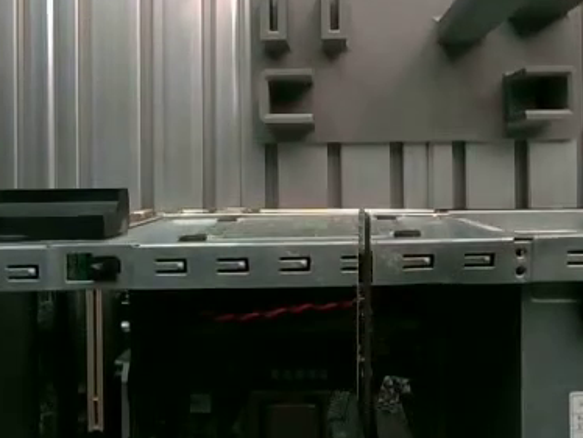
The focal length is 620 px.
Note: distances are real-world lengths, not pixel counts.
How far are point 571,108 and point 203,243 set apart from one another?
230mm

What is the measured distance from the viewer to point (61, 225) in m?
0.248

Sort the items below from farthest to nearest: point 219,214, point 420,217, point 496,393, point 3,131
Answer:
point 3,131 > point 219,214 > point 420,217 > point 496,393

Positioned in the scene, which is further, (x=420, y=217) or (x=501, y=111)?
(x=501, y=111)

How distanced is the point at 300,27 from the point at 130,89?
0.114m

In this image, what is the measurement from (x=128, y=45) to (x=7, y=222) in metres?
0.177

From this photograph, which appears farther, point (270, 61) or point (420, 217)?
point (270, 61)

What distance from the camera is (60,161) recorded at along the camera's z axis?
1.303ft

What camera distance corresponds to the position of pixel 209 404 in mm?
388

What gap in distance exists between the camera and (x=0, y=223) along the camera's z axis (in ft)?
0.823

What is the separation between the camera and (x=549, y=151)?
379 millimetres

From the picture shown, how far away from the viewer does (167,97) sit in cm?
39.0

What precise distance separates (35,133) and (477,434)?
0.315 metres

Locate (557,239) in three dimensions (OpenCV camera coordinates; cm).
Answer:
(9.6, 0.7, 21.9)

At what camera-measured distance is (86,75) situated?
39.2cm

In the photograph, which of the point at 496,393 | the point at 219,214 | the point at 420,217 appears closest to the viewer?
the point at 496,393

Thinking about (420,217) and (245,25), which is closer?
(420,217)

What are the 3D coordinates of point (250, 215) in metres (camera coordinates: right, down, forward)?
(-0.023, -0.002, 0.346)

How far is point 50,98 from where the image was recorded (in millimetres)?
395

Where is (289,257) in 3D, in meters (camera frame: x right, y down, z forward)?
(-0.001, 0.014, 0.223)

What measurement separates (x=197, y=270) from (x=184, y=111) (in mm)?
190

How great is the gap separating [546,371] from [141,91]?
28.4cm

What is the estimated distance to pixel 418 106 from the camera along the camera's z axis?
1.239ft
